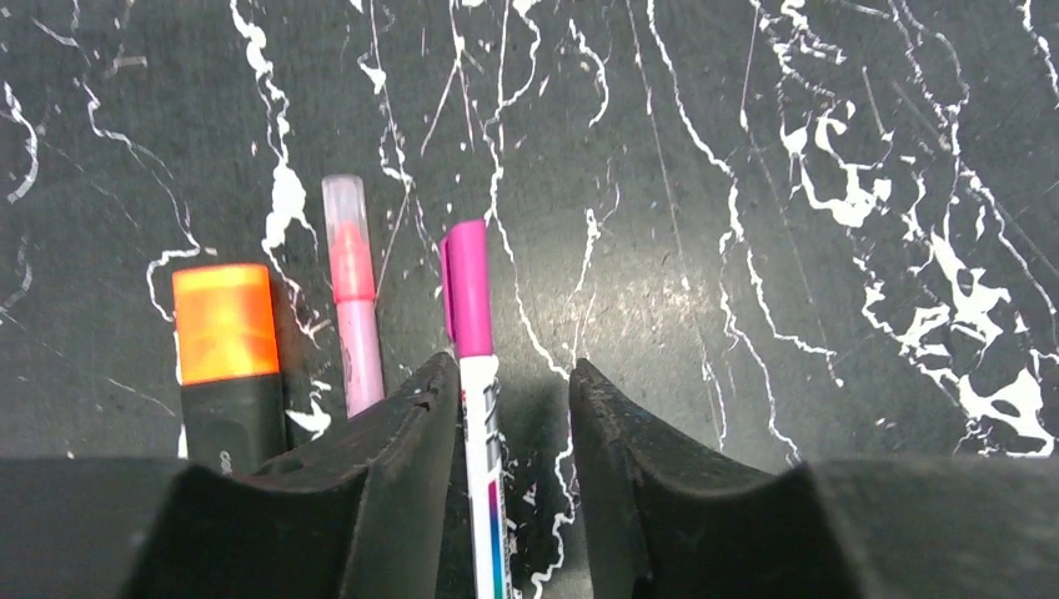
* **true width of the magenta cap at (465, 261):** 14 mm
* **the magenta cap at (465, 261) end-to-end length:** 41 mm
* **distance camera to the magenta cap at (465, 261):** 164 mm
